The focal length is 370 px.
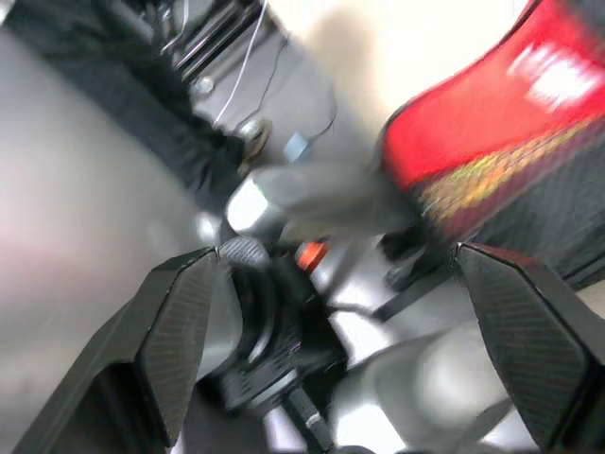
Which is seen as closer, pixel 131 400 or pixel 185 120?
pixel 131 400

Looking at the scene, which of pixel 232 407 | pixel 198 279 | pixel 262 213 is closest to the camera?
pixel 198 279

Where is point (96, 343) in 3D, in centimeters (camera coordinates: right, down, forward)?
(-3.5, 2.0, 6.4)

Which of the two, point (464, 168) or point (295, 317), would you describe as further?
point (295, 317)

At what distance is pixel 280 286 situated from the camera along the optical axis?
281 millimetres

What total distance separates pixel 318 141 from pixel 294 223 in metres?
0.701

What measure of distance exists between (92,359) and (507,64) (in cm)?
21.4

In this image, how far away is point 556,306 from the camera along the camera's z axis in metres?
0.068

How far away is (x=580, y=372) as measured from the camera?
0.061m

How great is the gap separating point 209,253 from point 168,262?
0.014 metres

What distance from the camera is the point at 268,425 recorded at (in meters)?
0.279

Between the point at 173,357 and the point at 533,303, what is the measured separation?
0.072m

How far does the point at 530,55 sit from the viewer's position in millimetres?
183

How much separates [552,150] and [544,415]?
14.2 cm

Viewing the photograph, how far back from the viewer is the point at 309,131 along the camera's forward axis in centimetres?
112.1

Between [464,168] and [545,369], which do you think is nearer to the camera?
[545,369]

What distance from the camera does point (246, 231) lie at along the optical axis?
0.426m

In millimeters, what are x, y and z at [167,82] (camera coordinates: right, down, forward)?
(-308, -342, 880)

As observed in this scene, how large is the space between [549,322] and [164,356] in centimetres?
7.2

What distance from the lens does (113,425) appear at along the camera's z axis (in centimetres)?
6.0

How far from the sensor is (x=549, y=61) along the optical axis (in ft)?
0.582

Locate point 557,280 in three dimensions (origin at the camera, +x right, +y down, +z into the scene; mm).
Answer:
(52, 11, 74)

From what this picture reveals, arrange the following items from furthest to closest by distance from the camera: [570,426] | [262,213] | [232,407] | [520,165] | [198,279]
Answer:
1. [262,213]
2. [232,407]
3. [520,165]
4. [198,279]
5. [570,426]
